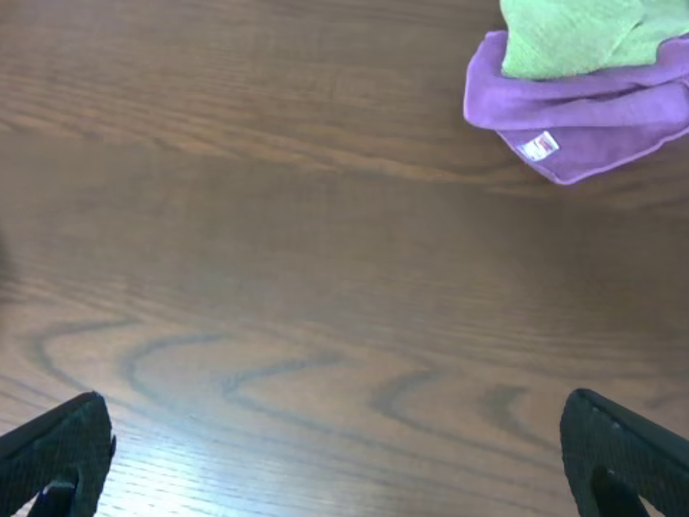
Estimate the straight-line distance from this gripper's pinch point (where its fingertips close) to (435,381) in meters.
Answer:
0.33

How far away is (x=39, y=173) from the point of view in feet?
1.59

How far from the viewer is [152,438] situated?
405 millimetres

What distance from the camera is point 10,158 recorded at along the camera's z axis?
0.49 meters

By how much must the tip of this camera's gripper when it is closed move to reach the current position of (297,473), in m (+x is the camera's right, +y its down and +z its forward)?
(-0.036, 0.147, 0.297)

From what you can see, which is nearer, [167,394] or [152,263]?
[167,394]

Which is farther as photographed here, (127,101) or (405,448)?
(127,101)

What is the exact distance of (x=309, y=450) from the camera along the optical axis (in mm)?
397

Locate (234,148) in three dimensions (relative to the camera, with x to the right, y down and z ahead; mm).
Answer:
(-115, -115, 482)

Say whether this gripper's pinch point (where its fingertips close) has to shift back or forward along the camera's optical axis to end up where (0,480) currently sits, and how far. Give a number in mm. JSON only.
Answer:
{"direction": "back", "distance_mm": 28}

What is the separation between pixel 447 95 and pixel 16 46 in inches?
19.94

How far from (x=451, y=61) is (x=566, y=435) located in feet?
1.58

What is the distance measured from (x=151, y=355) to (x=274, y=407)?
126 millimetres

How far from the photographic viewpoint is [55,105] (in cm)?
50.9

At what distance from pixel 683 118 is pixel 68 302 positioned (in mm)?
613

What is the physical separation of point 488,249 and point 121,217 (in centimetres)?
36.5

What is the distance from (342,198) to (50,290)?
0.30 metres

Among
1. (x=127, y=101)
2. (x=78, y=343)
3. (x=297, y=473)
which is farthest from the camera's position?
(x=127, y=101)

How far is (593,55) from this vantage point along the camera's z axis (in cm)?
44.4

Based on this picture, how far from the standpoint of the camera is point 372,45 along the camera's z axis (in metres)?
0.51

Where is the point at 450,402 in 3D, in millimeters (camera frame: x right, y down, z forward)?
(90, 124, 404)

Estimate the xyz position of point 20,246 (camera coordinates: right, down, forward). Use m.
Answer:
(-0.331, -0.012, 0.462)

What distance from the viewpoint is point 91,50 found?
52.8 cm

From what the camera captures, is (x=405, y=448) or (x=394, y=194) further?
(x=394, y=194)

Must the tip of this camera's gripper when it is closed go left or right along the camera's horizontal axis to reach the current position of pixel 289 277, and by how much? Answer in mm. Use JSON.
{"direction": "left", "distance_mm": 49}

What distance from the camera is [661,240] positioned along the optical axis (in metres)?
0.44

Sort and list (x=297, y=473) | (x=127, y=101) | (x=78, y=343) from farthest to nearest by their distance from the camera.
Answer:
(x=127, y=101) → (x=78, y=343) → (x=297, y=473)
